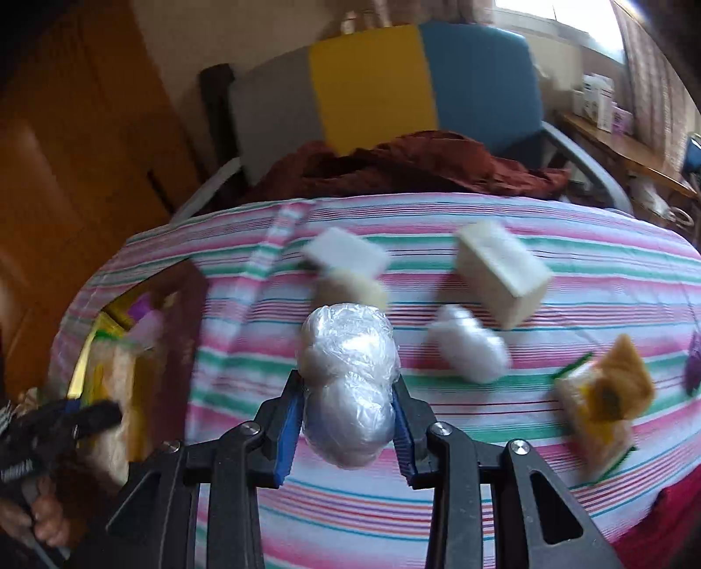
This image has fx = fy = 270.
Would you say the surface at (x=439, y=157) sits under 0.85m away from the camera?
yep
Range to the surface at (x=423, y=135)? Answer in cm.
46.4cm
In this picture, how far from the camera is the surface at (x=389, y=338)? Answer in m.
0.113m
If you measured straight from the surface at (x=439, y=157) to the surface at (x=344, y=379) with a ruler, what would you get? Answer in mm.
480mm
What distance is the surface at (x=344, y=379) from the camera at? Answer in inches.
3.8in
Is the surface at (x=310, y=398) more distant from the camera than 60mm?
yep
